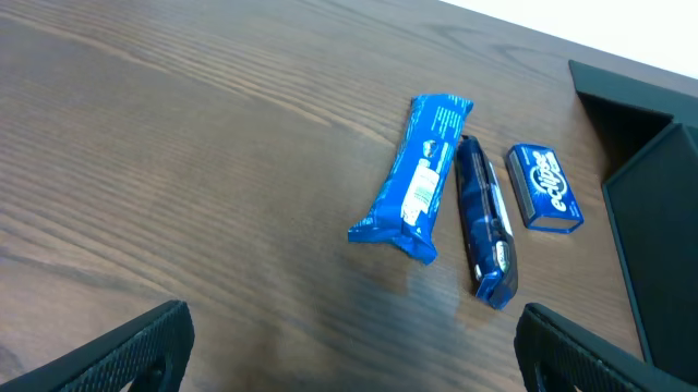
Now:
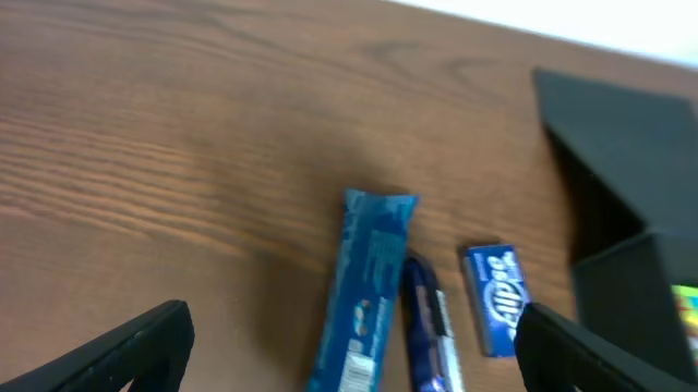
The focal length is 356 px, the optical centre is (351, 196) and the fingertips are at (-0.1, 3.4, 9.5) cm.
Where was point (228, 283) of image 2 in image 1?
[313, 138]
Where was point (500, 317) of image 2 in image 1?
[542, 189]
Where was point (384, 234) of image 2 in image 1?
[447, 110]
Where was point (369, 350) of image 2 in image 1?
[435, 168]
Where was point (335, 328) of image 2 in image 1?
[407, 153]
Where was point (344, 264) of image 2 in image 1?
[414, 122]
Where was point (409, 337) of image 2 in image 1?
[461, 194]
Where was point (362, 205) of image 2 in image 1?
[429, 96]
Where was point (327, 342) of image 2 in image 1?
[400, 162]
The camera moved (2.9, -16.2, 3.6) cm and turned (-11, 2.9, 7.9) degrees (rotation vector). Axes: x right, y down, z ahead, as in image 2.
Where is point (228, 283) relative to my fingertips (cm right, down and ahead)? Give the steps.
Match in image 1: (313, 138)
Lens distortion: small
With the camera's turn undone = (313, 138) rotated by (11, -2.9, -7.9) degrees = (279, 72)
Disparity in y = 72 - 283 = -211 px
Pixels from centre = 72 - 196 = -124 px
Depth = (focal length · move down - pixels from centre · move ahead) / disparity = (356 · (-16.2) - (-124) · 3.6) / (-211) = (-5767.2 - (-446.4)) / (-211) = -5320.8 / (-211) = 25.2 cm
Right of the camera = (x - centre x) · depth / focal length = (228 - 351) · 25.2 / 356 = -8.7 cm
Down from the camera = (y - centre y) · depth / focal length = (283 - 196) · 25.2 / 356 = 6.2 cm
From the fingertips = (right, down, depth) - fingertips = (-8.7, 6.2, 25.2) - (-0.1, 3.4, 9.5) = (-8.6, 2.8, 15.7) cm
Is that point where the fingertips would close? no
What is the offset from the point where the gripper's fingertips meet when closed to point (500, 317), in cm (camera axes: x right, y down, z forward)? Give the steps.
Match in image 1: (542, 189)
Lens distortion: small
With the camera's turn undone = (542, 189) rotated by (11, -2.9, -7.9) degrees = (517, 95)
Disparity in y = 95 - 317 = -222 px
Pixels from centre = 95 - 196 = -101 px
Depth = (focal length · move down - pixels from centre · move ahead) / disparity = (356 · (-16.2) - (-101) · 3.6) / (-222) = (-5767.2 - (-363.6)) / (-222) = -5403.6 / (-222) = 24.3 cm
Right of the camera = (x - centre x) · depth / focal length = (500 - 351) · 24.3 / 356 = 10.2 cm
Down from the camera = (y - centre y) · depth / focal length = (317 - 196) · 24.3 / 356 = 8.3 cm
From the fingertips = (right, down, depth) - fingertips = (10.2, 8.3, 24.3) - (-0.1, 3.4, 9.5) = (10.3, 4.9, 14.8) cm
Is that point where the fingertips would close? no
